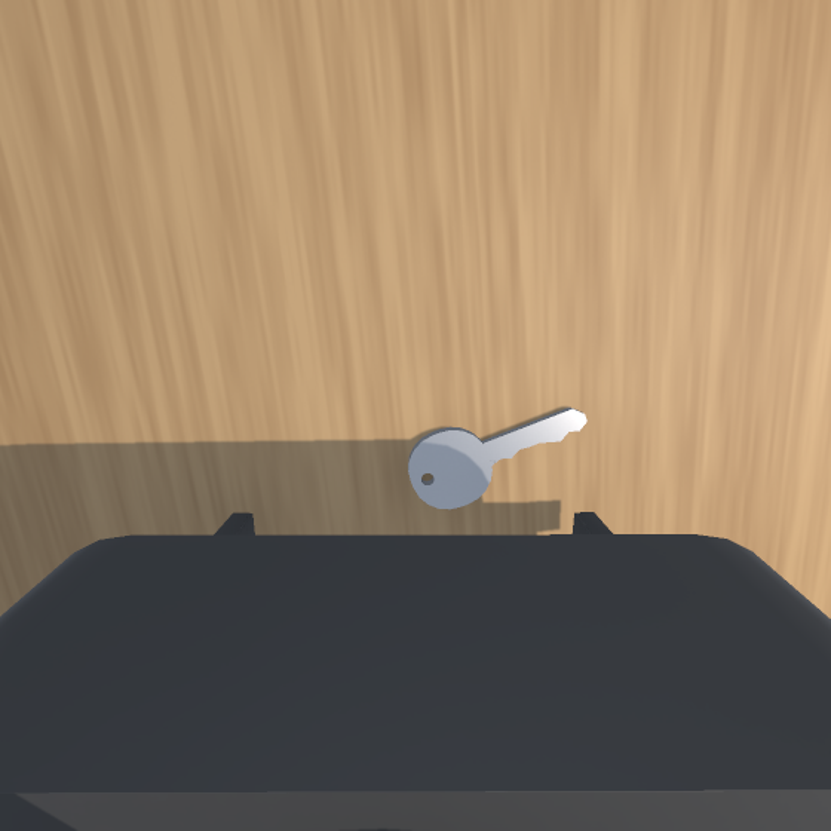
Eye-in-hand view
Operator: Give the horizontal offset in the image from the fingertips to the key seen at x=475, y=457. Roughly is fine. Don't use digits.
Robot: right by two centimetres
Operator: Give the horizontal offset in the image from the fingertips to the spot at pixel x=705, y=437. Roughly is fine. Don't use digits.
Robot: right by nine centimetres
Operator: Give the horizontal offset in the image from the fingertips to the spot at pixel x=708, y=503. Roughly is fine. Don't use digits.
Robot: right by ten centimetres
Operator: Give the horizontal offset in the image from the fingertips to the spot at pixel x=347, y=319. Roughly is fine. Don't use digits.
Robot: left by two centimetres
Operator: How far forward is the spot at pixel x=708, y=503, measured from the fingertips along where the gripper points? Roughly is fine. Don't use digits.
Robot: one centimetre
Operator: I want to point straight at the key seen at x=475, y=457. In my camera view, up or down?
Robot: up
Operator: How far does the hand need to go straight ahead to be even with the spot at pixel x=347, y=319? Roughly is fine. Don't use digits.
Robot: one centimetre
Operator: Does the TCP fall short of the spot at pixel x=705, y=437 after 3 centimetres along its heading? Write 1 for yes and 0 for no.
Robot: 0
